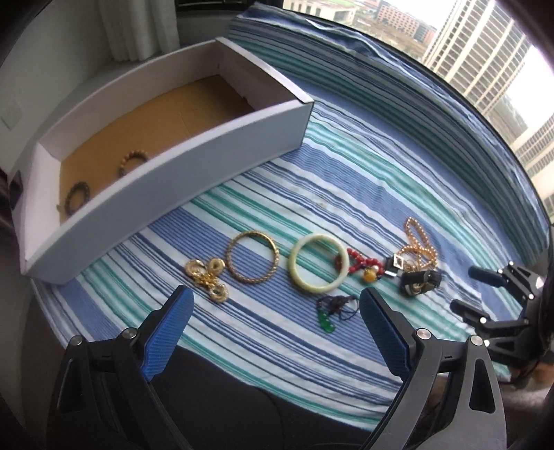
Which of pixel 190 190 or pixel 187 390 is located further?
pixel 190 190

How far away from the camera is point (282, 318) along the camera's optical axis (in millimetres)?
247

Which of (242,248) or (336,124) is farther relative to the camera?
(336,124)

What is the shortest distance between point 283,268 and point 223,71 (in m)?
0.431

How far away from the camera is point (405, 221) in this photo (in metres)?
0.315

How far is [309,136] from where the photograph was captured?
0.353 meters

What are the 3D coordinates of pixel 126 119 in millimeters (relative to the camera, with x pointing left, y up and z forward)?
(324, 231, 334)

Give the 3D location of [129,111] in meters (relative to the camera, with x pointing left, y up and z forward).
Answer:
(0.327, 0.254, 0.343)

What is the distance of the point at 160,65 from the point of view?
11.66 inches

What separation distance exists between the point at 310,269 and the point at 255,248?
76 millimetres

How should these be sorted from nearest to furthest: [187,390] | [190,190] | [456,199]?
[187,390] < [190,190] < [456,199]

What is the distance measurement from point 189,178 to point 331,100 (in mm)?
352

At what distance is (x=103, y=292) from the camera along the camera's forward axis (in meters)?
0.224

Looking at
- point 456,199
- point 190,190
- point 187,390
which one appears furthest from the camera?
point 456,199

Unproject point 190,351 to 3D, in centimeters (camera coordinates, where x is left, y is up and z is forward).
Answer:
(10.8, -15.7, 21.8)

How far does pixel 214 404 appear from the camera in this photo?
183 millimetres

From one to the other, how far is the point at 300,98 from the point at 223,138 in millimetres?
117

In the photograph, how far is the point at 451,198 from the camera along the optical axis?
35.1 cm

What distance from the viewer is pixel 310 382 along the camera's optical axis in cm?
21.9

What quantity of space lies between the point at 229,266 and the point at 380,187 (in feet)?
0.891

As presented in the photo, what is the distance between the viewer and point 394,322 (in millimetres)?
75

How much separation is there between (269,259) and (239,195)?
0.331 feet

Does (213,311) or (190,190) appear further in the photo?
(190,190)
